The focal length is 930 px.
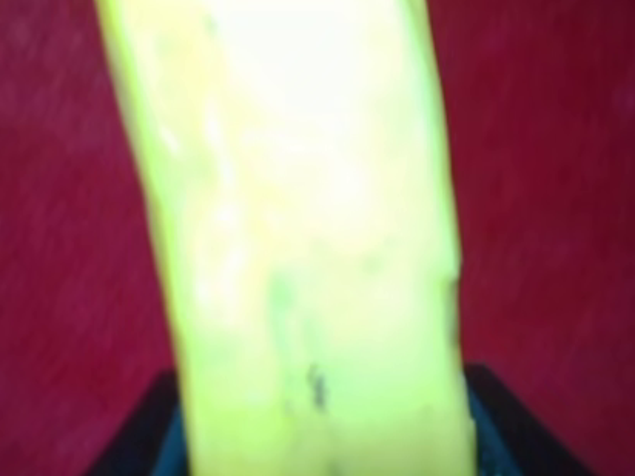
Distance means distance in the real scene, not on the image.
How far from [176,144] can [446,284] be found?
31 mm

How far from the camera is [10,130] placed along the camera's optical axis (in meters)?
0.218

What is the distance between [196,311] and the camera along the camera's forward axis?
92 millimetres

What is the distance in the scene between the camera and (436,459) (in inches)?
3.76

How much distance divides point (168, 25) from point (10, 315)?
15.2 cm

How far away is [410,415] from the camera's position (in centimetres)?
9.5

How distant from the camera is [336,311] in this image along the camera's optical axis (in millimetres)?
93

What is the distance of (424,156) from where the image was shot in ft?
0.314

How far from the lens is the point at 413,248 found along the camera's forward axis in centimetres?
9.5

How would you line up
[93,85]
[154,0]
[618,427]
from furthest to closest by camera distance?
[618,427] → [93,85] → [154,0]

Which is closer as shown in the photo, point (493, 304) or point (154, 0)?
point (154, 0)

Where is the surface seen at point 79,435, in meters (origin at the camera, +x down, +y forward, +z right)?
(0.048, 0.230, -0.059)

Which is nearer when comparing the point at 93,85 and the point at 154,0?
the point at 154,0

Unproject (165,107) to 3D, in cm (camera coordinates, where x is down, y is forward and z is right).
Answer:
(-1.3, 9.0, -1.5)

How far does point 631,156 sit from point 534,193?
26 millimetres

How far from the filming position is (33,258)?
0.731 ft

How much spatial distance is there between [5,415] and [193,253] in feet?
0.508

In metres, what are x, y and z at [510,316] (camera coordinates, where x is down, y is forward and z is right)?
(0.020, 0.239, 0.049)

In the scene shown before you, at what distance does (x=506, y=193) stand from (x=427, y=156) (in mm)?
144

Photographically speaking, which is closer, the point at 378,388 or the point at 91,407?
the point at 378,388

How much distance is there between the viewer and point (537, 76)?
0.232 meters

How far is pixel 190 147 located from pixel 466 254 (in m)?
0.154

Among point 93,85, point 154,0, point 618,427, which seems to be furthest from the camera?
point 618,427
